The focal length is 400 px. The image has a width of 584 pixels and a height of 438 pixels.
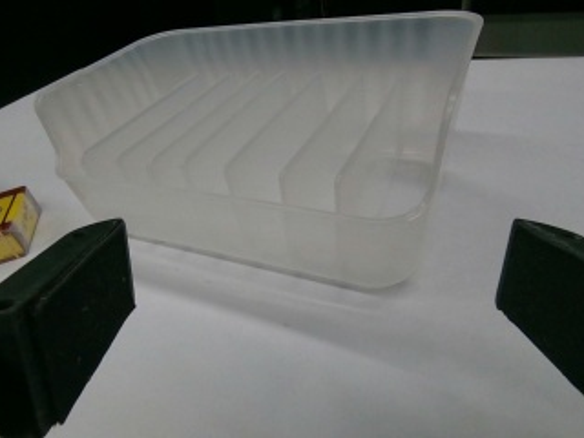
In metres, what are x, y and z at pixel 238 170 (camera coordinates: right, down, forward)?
(-0.026, -0.024, 0.192)

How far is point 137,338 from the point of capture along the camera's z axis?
0.196 metres

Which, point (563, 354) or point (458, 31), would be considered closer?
point (563, 354)

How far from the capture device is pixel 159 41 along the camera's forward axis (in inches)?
11.91

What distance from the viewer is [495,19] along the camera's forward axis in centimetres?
146.8

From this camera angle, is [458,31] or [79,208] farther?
[79,208]

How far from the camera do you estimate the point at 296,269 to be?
0.661 feet

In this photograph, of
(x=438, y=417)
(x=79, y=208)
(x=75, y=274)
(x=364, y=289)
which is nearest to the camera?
(x=75, y=274)

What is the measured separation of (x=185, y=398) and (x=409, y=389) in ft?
0.306

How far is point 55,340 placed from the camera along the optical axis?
0.205ft

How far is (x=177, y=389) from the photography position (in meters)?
0.172

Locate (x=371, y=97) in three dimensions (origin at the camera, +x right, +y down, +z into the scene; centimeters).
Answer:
(5.2, -8.1, 26.5)

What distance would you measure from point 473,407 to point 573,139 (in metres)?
0.212

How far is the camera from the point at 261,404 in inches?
6.35

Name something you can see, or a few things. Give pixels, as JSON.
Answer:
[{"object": "clear plastic tray", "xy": [276, 145]}]

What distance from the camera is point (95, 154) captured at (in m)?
0.231

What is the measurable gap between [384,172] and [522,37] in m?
1.582

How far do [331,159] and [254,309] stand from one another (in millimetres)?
87
